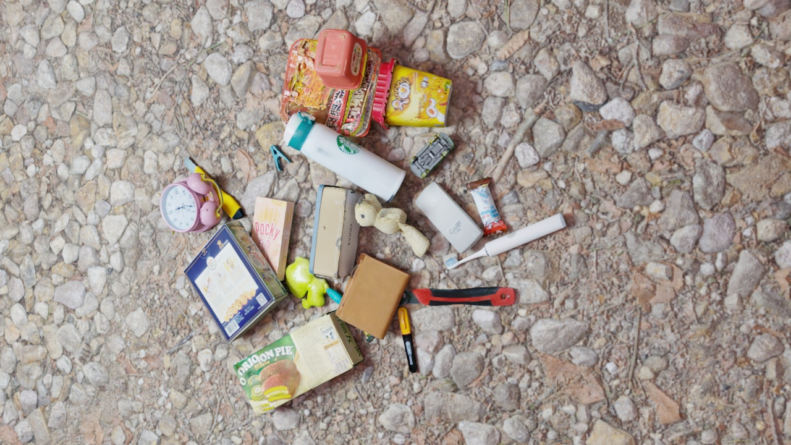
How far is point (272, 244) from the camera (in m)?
1.110
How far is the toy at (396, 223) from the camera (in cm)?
101.7
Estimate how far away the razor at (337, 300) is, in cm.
108.1
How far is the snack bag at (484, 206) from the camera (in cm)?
99.8
